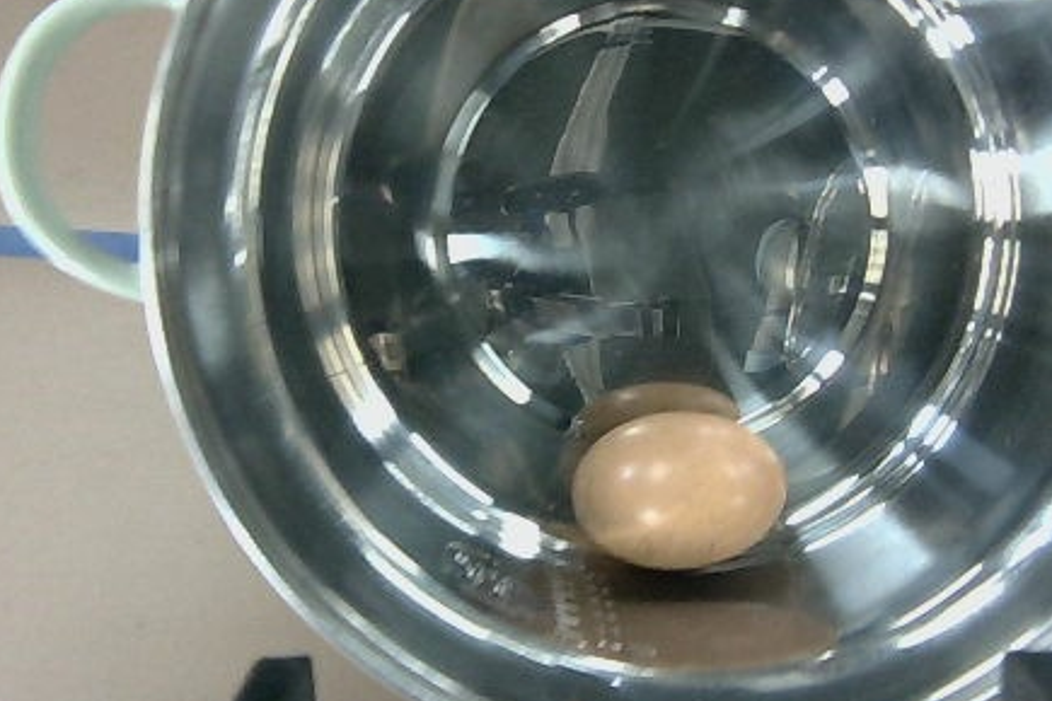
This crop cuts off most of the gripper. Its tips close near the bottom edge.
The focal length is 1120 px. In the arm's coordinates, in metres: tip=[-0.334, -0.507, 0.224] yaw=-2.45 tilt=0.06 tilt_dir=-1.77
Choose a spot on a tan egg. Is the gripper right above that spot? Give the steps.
Tan egg: at (678, 491)
Spot straight below the gripper: (578, 432)
Offset right in the picture ≈ 0.025 m
Offset up in the picture ≈ -0.010 m
Picture right, in the arm's axes = (cos(yaw), sin(yaw)) = (cos(-2.45), sin(-2.45)) = (-0.770, -0.638)
Picture up, in the arm's axes = (-sin(yaw), cos(yaw)) = (0.638, -0.770)
Move = offset right × picture right + offset up × picture up = 0.025 × (-0.770, -0.638) + (-0.010) × (0.638, -0.770) = (-0.026, -0.008) m
Goal = tip + move = (-0.334, -0.507) + (-0.026, -0.008) = (-0.360, -0.515) m
Length of the move = √((-0.026)² + (-0.008)²) = 0.027 m
Lined up (within 0.02 m)? 0.027 ≥ 0.02, so no
